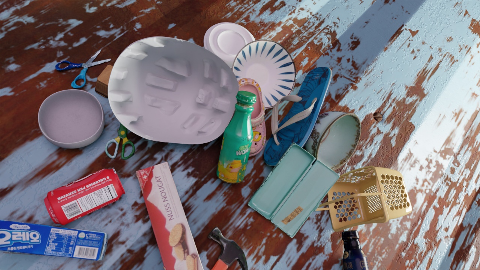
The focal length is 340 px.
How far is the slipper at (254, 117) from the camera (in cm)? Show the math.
Edges: (248, 78), (259, 152)
Real size across the line of sight ≈ 18.4 cm
Size in pixels = √((259 − 248)² + (152 − 78)²) = 75 px
Distance = focal length × real size / size in pixels = 340 × 18.4 / 75 = 83.4 cm
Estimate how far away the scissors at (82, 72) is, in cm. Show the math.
Edges: (78, 88), (109, 58)
Real size across the line of sight ≈ 10.7 cm
Size in pixels = √((109 − 78)² + (88 − 58)²) = 43 px
Distance = focal length × real size / size in pixels = 340 × 10.7 / 43 = 84.6 cm
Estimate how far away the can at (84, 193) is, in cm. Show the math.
Edges: (47, 212), (119, 179)
Real size across the line of sight ≈ 16.3 cm
Size in pixels = √((119 − 47)² + (212 − 179)²) = 79 px
Distance = focal length × real size / size in pixels = 340 × 16.3 / 79 = 70.2 cm
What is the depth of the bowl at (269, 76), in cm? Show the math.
Edges: (243, 47), (289, 93)
Real size across the line of sight ≈ 17.6 cm
Size in pixels = √((289 − 243)² + (93 − 47)²) = 65 px
Distance = focal length × real size / size in pixels = 340 × 17.6 / 65 = 92.1 cm
